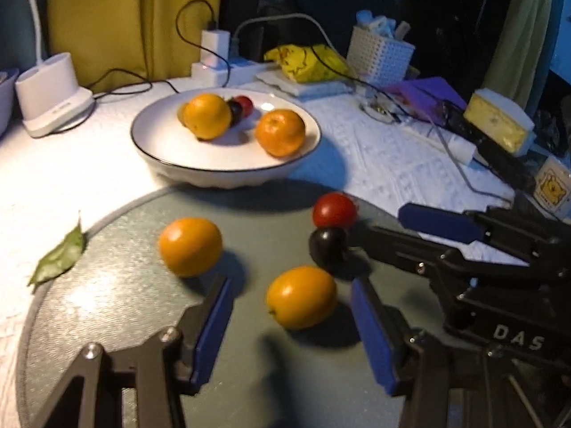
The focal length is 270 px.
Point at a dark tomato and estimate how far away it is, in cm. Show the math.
Pixel: (327, 242)
Edge pixels: (309, 250), (347, 248)
Apparent size = √((347 - 309)² + (250 - 248)²) = 38 px
Actual size ≈ 2.4 cm
Depth = focal length × actual size / apparent size = 270 × 2.4 / 38 = 17.1 cm
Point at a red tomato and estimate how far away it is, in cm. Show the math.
Pixel: (335, 210)
Edge pixels: (313, 209), (357, 210)
Apparent size = √((357 - 313)² + (210 - 209)²) = 44 px
Actual size ≈ 3.0 cm
Depth = focal length × actual size / apparent size = 270 × 3.0 / 44 = 18.4 cm
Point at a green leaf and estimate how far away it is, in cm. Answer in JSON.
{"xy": [60, 260], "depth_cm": 13.1}
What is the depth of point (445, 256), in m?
0.105
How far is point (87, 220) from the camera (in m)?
0.162
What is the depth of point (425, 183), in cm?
28.2
